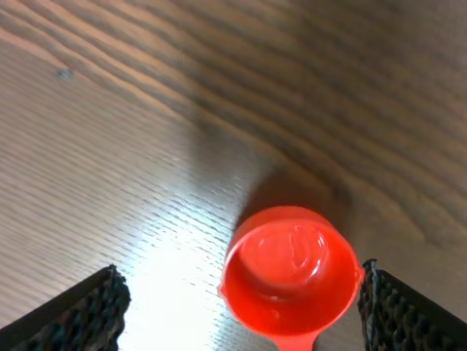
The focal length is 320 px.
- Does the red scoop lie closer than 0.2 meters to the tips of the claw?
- Yes
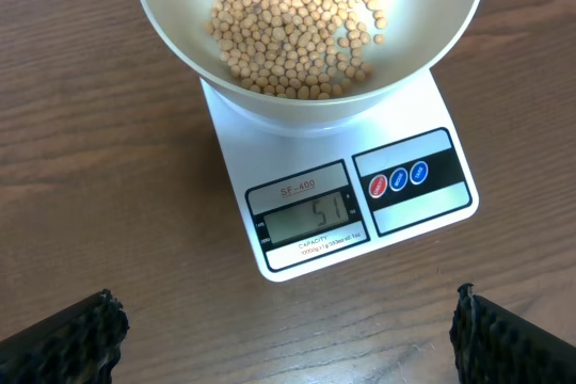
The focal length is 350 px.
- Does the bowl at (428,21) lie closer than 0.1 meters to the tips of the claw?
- No
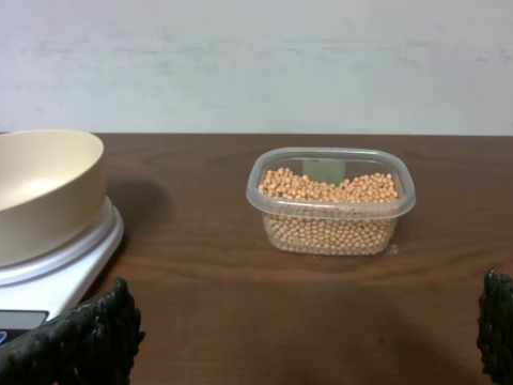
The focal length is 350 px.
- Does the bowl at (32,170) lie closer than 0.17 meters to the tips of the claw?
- No
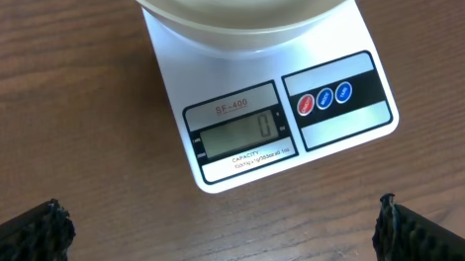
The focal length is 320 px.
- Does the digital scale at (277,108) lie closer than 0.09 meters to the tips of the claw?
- No
